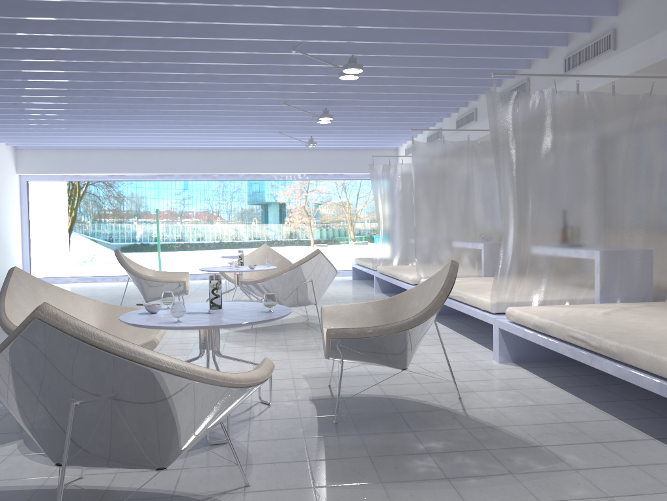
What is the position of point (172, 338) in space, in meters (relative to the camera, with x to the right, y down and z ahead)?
(-1.40, 0.77, 5.03)

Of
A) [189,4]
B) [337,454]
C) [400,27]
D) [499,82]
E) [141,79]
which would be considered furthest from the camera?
[499,82]

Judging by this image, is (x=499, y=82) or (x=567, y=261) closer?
(x=567, y=261)

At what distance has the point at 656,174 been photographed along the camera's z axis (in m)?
4.08

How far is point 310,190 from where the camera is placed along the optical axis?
12.8m

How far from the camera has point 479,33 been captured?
482 centimetres

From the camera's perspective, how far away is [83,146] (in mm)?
10474

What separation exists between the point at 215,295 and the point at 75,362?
50.7 inches

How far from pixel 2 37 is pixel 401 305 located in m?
3.94

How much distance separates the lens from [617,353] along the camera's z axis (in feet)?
8.60

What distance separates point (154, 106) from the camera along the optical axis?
7.23 metres

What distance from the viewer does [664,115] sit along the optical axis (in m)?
4.08

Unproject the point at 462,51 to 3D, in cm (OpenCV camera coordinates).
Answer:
(115, -178, 517)

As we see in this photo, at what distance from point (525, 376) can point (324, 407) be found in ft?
4.48

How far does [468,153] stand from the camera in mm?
6199

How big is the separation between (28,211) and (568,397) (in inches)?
403

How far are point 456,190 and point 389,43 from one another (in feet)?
6.55

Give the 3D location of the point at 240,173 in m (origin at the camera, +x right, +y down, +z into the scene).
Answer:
(-1.76, -1.45, 10.86)

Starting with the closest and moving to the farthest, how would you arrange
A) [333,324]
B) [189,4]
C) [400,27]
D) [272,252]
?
[333,324], [189,4], [400,27], [272,252]

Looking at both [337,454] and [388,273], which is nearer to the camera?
[337,454]

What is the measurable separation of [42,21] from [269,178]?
6.74 meters

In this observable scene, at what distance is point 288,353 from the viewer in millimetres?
4352

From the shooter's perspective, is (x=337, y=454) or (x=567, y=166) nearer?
(x=337, y=454)
